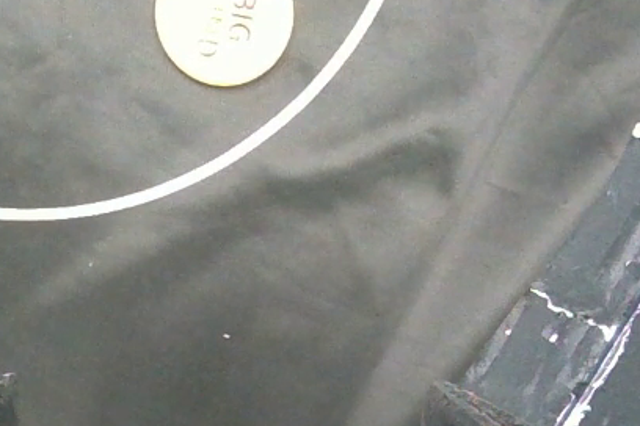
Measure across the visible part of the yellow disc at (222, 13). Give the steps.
Physical size ≈ 5.0 cm
Opposite edges: (156, 13), (292, 13)
Size in pixels = 292 − 156 = 136 px
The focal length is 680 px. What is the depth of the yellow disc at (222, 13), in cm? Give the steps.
Distance from the camera = focal length × physical size ÷ size in pixels = 680 × 5.0 ÷ 136 = 25.0 cm
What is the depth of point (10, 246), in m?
0.263
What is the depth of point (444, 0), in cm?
25.4
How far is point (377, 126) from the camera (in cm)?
26.1
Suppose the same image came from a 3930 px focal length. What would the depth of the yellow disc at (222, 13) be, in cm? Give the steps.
Distance from the camera = focal length × physical size ÷ size in pixels = 3930 × 5.0 ÷ 136 = 144.5 cm
